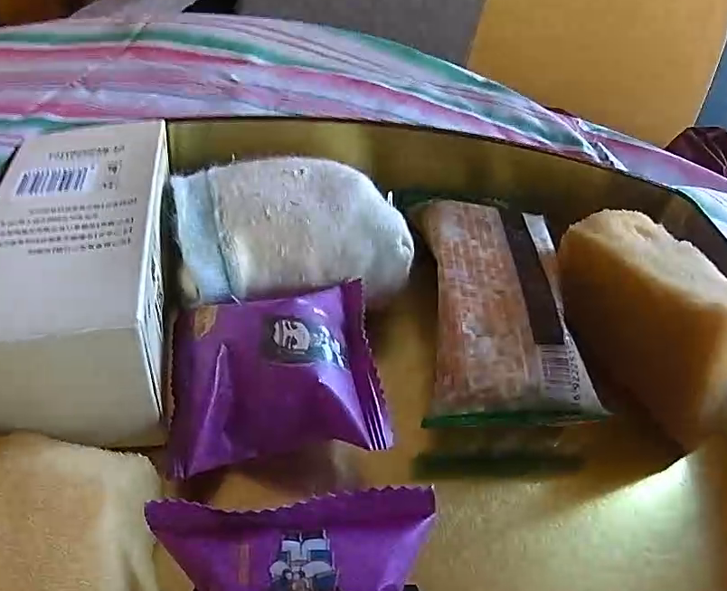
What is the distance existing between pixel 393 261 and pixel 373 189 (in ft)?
0.084

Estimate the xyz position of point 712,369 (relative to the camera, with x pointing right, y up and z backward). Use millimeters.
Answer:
(110, -15, -149)

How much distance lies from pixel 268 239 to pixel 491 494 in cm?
10.0

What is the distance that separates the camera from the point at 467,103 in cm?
36.9

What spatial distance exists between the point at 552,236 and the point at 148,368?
0.172m

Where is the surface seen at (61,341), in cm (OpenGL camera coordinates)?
(-6.3, -0.7, -10.6)

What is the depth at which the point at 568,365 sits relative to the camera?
15.8 cm

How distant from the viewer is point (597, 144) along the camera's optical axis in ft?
1.217

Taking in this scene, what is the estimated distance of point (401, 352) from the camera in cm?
18.6

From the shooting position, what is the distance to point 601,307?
0.600ft

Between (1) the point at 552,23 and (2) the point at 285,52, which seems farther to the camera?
(1) the point at 552,23

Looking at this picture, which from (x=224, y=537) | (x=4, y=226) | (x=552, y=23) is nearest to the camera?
(x=224, y=537)

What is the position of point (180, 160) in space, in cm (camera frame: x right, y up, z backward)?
(-6.2, 5.0, -18.5)

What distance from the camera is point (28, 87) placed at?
0.317 metres

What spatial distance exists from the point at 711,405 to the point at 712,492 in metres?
0.042

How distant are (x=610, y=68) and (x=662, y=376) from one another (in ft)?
2.590

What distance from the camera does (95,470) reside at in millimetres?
108

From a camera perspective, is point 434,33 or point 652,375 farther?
point 434,33

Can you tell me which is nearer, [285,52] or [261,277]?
[261,277]

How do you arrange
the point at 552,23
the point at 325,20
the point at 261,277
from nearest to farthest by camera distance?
the point at 261,277 → the point at 552,23 → the point at 325,20

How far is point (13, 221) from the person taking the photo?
130mm

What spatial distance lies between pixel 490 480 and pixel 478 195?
0.372 ft

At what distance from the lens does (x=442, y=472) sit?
0.513 feet
